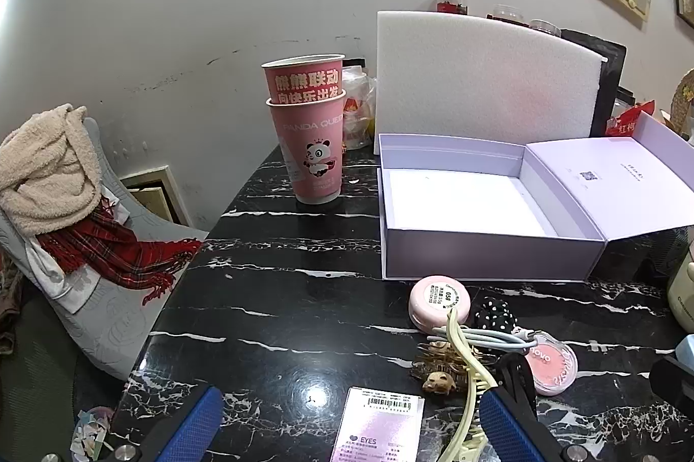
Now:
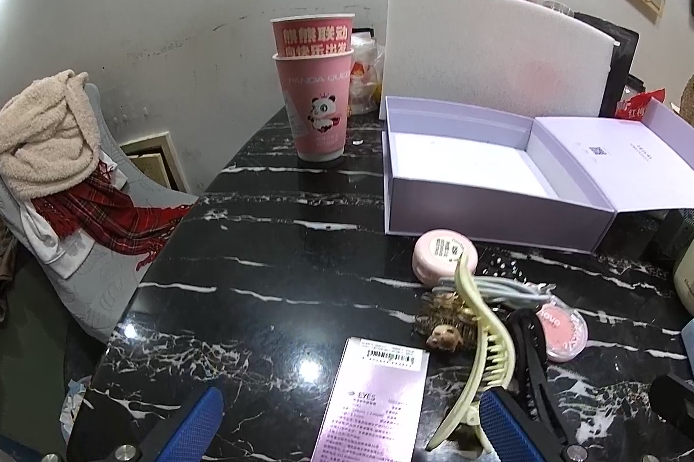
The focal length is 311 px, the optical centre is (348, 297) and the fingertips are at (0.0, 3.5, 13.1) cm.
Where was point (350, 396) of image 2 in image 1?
[353, 441]
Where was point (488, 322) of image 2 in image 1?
[476, 371]
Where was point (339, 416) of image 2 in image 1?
[344, 459]
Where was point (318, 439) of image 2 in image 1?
out of view
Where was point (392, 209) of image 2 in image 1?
[388, 257]
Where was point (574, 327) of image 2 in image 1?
[564, 361]
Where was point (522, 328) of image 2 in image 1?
[510, 372]
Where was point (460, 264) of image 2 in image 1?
[451, 318]
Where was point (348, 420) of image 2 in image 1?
out of view
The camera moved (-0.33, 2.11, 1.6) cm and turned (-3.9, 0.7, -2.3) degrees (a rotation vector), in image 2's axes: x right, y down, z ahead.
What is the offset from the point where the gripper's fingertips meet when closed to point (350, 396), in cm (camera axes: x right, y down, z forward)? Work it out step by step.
In image 1: (353, 441)
Lens distortion: too large to triangulate
Depth by eye ≈ 16.2 cm
Right of the camera ≈ 0.1 cm
Down from the camera ≈ 5.4 cm
From the fingertips = (right, down, depth) − fingertips = (0.1, 5.4, 16.2) − (0.0, 3.5, 13.1) = (0.1, 1.9, 3.1) cm
Between the fingers? no
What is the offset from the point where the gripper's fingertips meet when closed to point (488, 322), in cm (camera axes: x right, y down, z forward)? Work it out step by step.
In image 1: (476, 371)
Lens distortion: too large to triangulate
Depth by eye ≈ 14.8 cm
Right of the camera ≈ 7.2 cm
Down from the camera ≈ 1.3 cm
From the fingertips = (right, down, depth) − fingertips = (7.2, 1.3, 14.8) − (0.0, 3.5, 13.1) = (7.2, -2.2, 1.7) cm
Between the fingers? no
